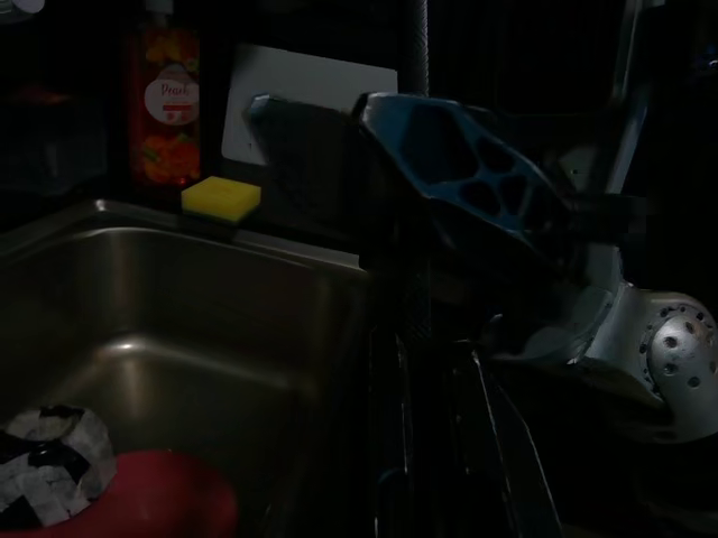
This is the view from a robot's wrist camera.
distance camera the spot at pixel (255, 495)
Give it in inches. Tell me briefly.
18.7 inches from the camera.
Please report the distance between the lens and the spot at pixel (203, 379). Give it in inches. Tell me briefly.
Looks like 23.0 inches.
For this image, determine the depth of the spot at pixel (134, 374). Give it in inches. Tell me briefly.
Approximately 22.5 inches.
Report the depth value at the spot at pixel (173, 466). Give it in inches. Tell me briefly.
Close to 18.7 inches.
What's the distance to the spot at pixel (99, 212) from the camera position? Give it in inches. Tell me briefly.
The camera is 22.2 inches from the spot at pixel (99, 212).
